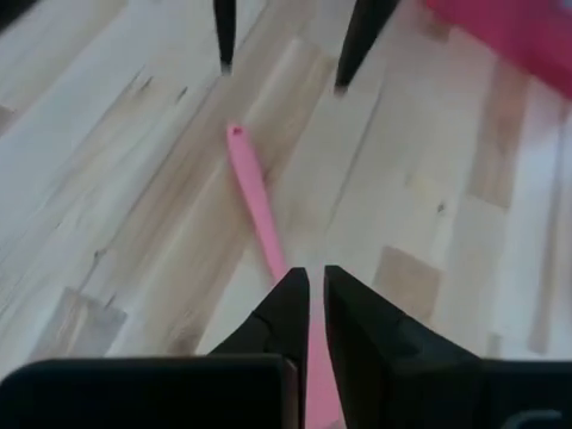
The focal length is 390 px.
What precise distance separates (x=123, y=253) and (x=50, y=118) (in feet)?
0.364

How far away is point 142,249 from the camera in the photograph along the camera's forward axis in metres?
0.239

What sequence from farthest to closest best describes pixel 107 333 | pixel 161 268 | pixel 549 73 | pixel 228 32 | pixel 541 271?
pixel 549 73
pixel 541 271
pixel 161 268
pixel 107 333
pixel 228 32

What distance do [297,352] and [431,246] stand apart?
0.243 metres

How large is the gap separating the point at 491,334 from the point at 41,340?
0.281 meters

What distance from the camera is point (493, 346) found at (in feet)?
0.852

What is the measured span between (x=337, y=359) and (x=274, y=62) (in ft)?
0.928

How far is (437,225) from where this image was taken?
28.9cm

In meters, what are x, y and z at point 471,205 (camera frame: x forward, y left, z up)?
(0.303, -0.146, 0.007)

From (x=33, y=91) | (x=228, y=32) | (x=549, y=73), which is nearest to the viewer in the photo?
(x=228, y=32)

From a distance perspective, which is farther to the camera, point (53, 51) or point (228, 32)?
point (53, 51)

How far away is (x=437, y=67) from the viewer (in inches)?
14.11

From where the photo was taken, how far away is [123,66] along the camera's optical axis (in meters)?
0.289

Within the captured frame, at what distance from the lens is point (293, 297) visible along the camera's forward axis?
0.275 feet

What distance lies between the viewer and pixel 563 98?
14.90 inches

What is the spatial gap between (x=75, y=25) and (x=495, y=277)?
1.211 feet

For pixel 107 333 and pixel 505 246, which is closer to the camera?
pixel 107 333

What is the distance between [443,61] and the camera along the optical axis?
0.364 meters

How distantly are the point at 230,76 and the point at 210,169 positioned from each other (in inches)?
3.39

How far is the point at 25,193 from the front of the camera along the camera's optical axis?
0.780 ft

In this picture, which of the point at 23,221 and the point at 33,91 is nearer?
the point at 23,221

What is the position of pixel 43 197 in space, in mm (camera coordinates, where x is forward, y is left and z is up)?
(239, 152, 11)

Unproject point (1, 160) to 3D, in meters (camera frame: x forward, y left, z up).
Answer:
(0.243, 0.181, 0.035)
